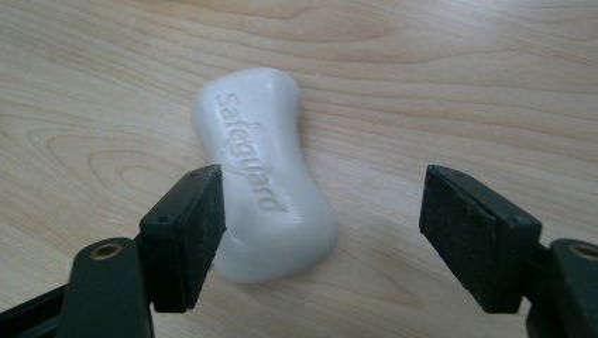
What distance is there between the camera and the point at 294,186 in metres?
0.12

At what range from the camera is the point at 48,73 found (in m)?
0.19

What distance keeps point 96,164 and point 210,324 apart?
103 millimetres

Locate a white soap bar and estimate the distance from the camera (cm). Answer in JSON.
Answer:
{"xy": [264, 185], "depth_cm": 11.7}

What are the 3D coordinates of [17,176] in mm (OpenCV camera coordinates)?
(-152, 4, 164)

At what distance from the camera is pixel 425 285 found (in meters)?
0.13

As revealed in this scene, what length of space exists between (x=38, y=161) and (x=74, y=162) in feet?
0.07

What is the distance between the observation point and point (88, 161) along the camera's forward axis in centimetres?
16.2

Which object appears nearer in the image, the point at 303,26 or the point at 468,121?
the point at 468,121

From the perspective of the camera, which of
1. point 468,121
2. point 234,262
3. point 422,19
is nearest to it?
point 234,262

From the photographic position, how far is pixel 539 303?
0.06 meters

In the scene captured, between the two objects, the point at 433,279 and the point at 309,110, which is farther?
the point at 309,110

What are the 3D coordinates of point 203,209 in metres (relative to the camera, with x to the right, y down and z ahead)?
(-0.024, 0.010, 0.079)

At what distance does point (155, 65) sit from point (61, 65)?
6.4cm

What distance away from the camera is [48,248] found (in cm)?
14.9

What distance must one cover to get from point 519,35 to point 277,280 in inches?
6.82

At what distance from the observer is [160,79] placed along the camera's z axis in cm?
17.5

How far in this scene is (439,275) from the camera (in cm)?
12.6
